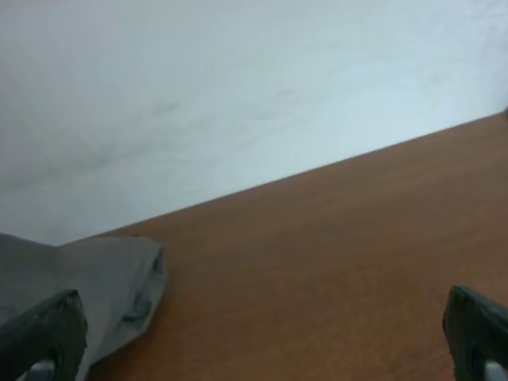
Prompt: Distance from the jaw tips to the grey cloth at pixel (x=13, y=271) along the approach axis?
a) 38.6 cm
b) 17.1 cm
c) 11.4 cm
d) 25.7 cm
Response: d) 25.7 cm

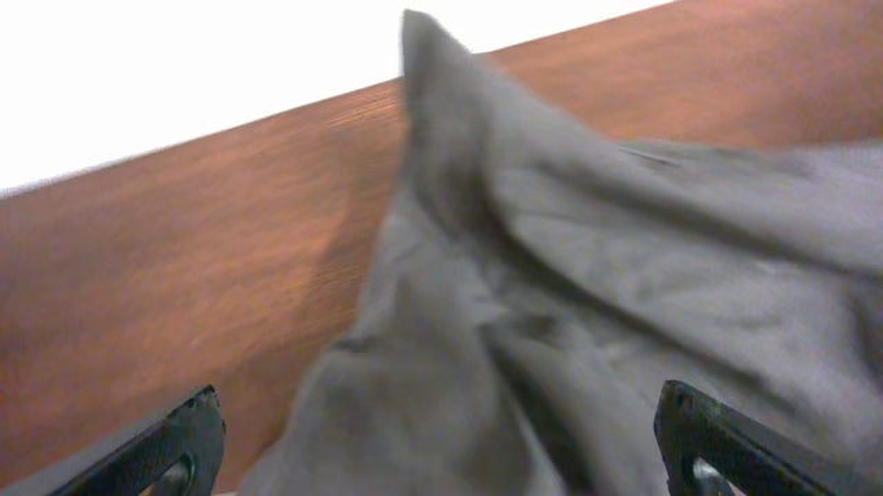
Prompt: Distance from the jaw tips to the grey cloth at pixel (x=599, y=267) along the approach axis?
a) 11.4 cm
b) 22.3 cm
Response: a) 11.4 cm

